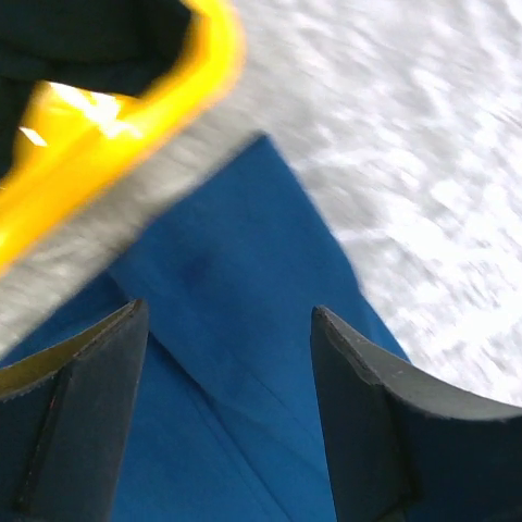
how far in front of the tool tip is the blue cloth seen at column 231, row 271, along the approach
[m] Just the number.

0.058

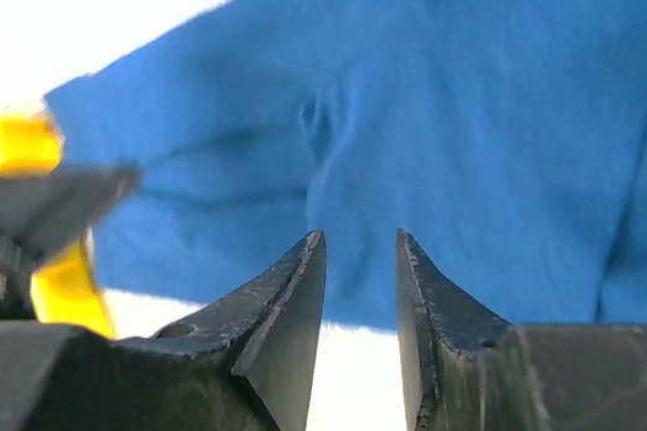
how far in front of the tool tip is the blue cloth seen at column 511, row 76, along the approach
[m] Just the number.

0.093

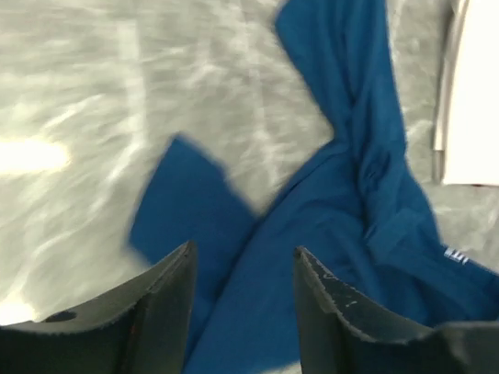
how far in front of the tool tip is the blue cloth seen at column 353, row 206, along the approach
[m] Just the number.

0.162

